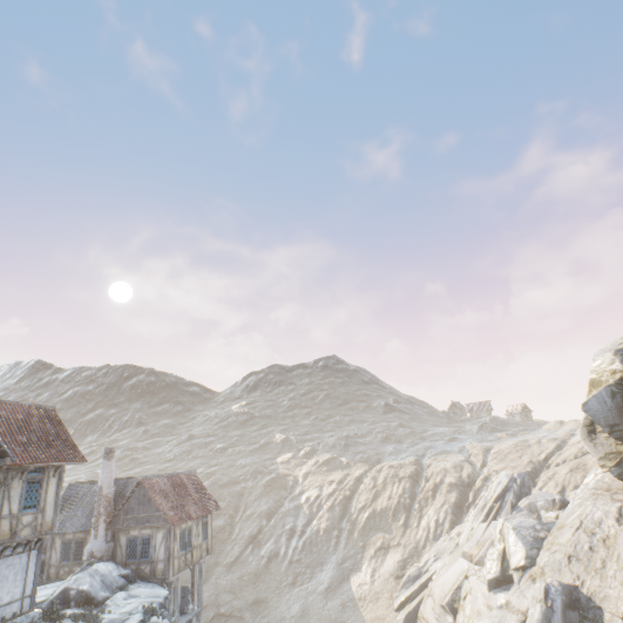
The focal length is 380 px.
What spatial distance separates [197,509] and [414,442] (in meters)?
60.3

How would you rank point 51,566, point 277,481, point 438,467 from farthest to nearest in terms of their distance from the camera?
point 277,481
point 438,467
point 51,566

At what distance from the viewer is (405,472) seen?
187 ft

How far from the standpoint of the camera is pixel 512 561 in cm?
2509

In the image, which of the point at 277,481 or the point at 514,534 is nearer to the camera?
the point at 514,534

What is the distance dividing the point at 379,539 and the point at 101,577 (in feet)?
111

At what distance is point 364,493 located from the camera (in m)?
54.2

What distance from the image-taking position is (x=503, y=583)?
25.2 metres

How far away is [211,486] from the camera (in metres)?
62.7

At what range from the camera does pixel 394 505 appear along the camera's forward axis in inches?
1936

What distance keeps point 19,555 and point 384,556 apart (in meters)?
37.0

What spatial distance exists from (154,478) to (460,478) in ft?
140

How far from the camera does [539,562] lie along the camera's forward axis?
2345 cm

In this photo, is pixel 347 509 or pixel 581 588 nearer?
pixel 581 588

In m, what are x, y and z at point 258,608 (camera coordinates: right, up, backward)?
(-5.38, -30.71, -37.24)

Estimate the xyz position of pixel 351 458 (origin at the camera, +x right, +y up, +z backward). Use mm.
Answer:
(7726, -28351, -70188)

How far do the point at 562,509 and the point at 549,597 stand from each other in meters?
9.50

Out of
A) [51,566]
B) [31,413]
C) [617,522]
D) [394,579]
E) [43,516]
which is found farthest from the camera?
[394,579]

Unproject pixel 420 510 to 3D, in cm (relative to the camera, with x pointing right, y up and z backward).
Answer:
(1406, -2580, -4661)

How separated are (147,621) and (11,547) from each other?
6454mm

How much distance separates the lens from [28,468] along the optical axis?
52.8ft

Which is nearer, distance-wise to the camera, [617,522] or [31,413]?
[31,413]

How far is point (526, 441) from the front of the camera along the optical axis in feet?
194
